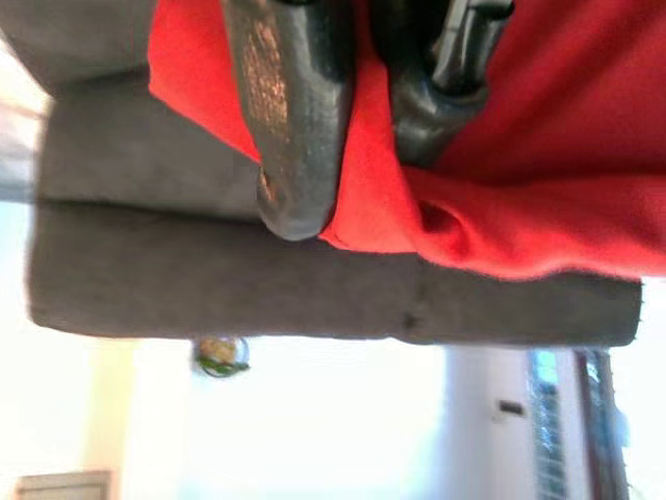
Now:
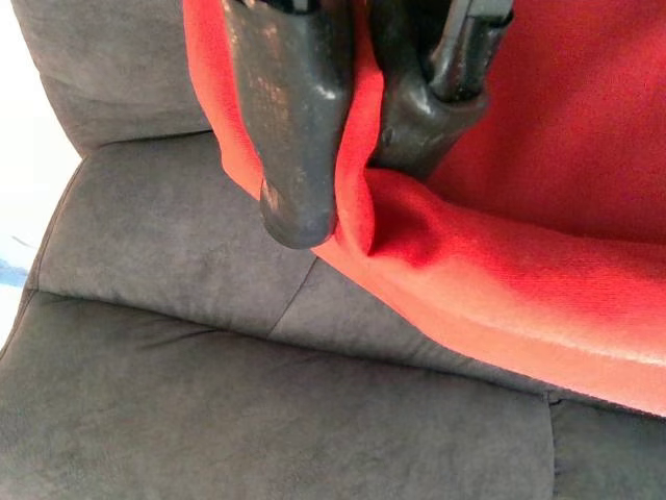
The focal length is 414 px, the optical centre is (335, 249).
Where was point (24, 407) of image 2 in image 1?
[62, 271]
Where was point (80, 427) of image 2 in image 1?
[100, 279]
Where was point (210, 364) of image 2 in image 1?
[175, 237]
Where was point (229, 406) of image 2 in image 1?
[191, 261]
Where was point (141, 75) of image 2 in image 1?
[90, 41]
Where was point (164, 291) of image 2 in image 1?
[136, 193]
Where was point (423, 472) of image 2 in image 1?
[319, 293]
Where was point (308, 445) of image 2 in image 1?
[244, 281]
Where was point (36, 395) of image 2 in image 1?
[68, 263]
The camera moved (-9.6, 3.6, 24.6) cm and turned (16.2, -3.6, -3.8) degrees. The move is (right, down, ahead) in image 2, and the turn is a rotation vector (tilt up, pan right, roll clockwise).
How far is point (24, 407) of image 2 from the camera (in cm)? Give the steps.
Same point in image 1: (62, 271)
Lens distortion: small
With the camera's turn undone = (62, 271) rotated by (-16.2, 3.6, 3.8) degrees = (81, 372)
Parallax in x = 81 − 24 = 57 px
Pixels from centre = 81 − 335 = -254 px
Depth = (focal length × move right − pixels from centre × move ahead) / parallax = (414 × (-9.6) − (-254) × 24.6) / 57 = (-3974.4 − (-6248.4)) / 57 = 2274 / 57 = 39.9 cm
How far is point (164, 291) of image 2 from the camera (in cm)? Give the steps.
Same point in image 1: (136, 193)
Lens distortion: small
With the camera's turn undone = (136, 193) rotated by (-16.2, 3.6, 3.8) degrees = (168, 299)
Parallax in y = 299 − 291 = 8 px, too small to triangulate
Depth by eye ≈ 46.2 cm
